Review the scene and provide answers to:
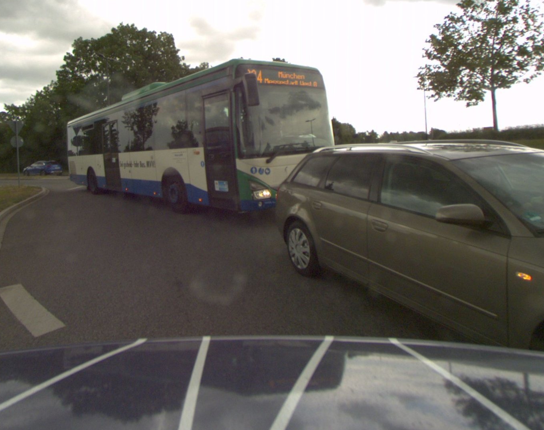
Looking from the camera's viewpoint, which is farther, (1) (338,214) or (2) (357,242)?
(1) (338,214)

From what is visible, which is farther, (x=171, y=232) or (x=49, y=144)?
(x=49, y=144)

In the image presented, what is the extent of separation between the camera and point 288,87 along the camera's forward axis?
22.5ft

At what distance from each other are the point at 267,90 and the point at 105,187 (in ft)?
24.1

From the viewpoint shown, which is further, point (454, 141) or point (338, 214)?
point (454, 141)

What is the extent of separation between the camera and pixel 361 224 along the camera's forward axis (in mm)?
3331

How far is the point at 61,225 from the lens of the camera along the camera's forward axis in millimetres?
7882

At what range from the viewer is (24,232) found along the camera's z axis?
726cm

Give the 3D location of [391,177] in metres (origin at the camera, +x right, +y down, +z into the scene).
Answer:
(0.94, -0.32, 3.23)

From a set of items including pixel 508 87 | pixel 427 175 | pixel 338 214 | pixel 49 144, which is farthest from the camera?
pixel 49 144

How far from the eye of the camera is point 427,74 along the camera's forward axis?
17389mm

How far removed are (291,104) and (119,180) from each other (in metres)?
5.96

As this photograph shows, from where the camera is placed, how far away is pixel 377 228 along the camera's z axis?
3.16 metres

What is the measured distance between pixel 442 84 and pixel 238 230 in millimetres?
15188

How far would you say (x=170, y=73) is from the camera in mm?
37452

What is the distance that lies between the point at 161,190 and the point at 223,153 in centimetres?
201

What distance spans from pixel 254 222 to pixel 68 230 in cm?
403

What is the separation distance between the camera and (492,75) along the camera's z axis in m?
16.6

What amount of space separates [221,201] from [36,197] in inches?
390

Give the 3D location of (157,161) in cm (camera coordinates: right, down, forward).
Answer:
(-276, -123, 822)

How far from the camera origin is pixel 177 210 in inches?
317

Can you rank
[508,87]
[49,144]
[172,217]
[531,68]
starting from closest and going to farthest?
[172,217] < [531,68] < [508,87] < [49,144]

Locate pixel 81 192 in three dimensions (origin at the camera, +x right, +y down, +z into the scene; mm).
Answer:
(-8303, -870, 14578)
